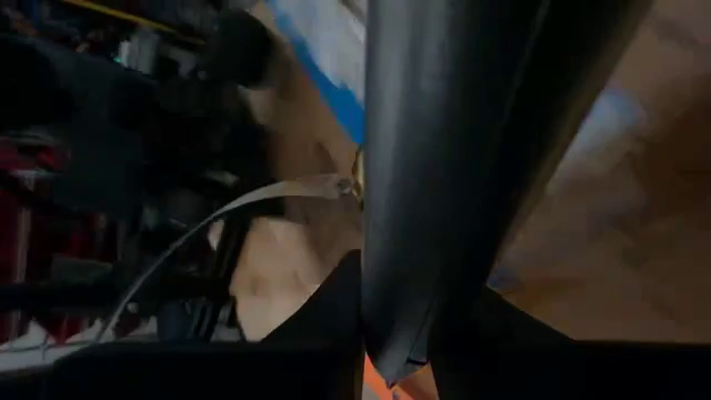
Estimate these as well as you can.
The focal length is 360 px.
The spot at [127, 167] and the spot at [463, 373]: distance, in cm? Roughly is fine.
23
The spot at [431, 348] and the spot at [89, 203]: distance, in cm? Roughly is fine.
23
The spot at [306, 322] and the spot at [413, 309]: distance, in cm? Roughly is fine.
2
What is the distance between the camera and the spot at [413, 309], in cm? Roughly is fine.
6
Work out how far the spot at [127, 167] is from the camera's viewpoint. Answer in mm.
216
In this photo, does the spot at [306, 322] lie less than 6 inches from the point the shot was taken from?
Yes
